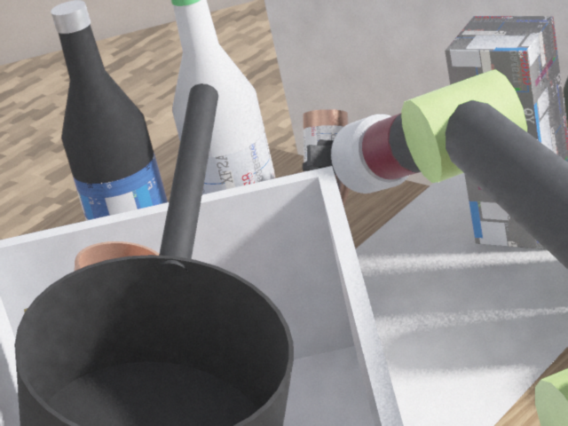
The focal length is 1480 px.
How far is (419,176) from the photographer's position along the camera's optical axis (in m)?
1.756

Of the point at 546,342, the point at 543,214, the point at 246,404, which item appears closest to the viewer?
the point at 543,214

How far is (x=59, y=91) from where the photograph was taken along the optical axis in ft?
11.591

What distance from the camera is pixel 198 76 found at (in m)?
1.278

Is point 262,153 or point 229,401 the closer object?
point 229,401

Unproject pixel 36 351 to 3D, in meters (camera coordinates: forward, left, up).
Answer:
(0.944, 0.158, -0.088)

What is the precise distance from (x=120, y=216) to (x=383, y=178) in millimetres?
234

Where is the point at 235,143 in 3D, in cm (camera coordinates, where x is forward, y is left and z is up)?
(129.5, 4.2, 6.1)

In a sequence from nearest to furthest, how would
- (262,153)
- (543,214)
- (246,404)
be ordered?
(543,214)
(246,404)
(262,153)

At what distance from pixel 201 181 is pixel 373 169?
0.891 feet

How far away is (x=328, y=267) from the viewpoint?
1.226 meters

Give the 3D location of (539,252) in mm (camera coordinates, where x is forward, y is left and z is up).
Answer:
(1340, -231, -36)

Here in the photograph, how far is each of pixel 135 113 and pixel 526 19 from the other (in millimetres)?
353

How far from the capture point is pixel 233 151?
4.258 ft

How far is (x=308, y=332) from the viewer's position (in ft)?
4.114

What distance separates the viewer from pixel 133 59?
11.873 feet

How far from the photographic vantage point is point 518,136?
1042 mm

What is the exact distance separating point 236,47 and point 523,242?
7.441 feet

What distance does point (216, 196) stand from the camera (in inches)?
46.84

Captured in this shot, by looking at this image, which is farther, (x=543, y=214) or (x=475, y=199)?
(x=475, y=199)

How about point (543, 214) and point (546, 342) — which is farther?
point (546, 342)

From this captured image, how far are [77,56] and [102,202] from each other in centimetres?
13.4

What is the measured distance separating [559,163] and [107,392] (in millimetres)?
338
